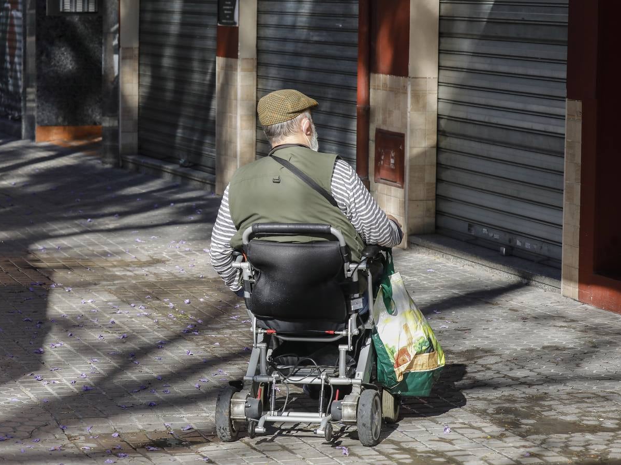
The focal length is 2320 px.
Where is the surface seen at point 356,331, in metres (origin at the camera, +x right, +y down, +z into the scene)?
(0.22, 0.46, 10.82)

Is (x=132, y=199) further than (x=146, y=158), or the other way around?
(x=146, y=158)

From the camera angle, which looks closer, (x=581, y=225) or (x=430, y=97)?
(x=581, y=225)

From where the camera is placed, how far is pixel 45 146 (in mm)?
40113

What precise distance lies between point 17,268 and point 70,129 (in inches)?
863

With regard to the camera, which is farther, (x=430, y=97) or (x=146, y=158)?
(x=146, y=158)

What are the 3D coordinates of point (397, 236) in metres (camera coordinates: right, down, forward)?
(0.42, 0.02, 11.14)

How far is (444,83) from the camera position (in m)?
21.6

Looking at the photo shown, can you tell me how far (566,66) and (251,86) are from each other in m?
10.3

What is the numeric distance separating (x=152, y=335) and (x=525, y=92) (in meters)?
5.03

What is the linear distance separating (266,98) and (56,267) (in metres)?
9.70

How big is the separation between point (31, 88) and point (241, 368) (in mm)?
27751

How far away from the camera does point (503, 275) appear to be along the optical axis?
19.5m

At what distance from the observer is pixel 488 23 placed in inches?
802

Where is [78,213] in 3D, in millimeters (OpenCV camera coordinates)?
(-2657, -223, 26587)

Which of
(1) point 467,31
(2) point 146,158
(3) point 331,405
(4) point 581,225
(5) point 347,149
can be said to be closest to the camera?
(3) point 331,405

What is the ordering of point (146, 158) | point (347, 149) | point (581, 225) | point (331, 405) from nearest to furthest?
point (331, 405) < point (581, 225) < point (347, 149) < point (146, 158)

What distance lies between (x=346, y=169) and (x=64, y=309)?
6793 millimetres

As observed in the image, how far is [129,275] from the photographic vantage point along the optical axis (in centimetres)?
1995

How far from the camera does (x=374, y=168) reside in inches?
905

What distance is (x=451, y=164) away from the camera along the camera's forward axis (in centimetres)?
2169

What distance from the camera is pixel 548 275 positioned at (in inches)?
734

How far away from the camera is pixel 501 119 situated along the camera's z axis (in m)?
20.2
